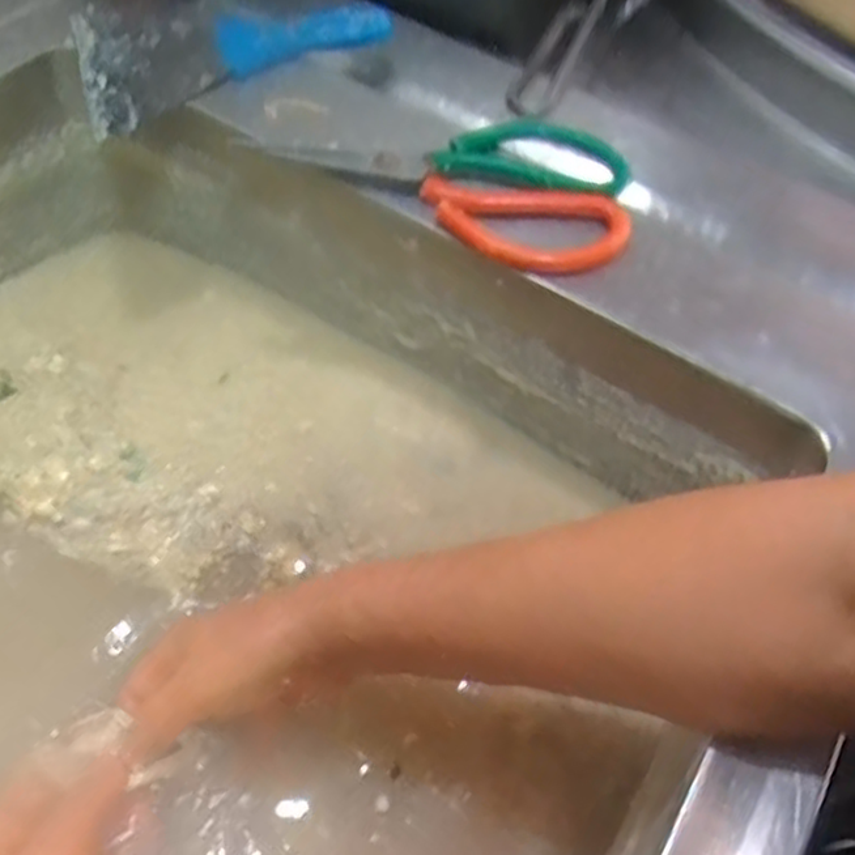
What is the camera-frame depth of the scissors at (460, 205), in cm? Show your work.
Edge pixels: (249, 146), (614, 149)
Actual size across the line of sight ≈ 19.3 cm
Apparent size = √((614 - 249)² + (149 - 146)²) = 365 px
Focal length ≈ 830 px
Distance from the camera = focal length · actual size / apparent size = 830 · 19.3 / 365 = 43.9 cm
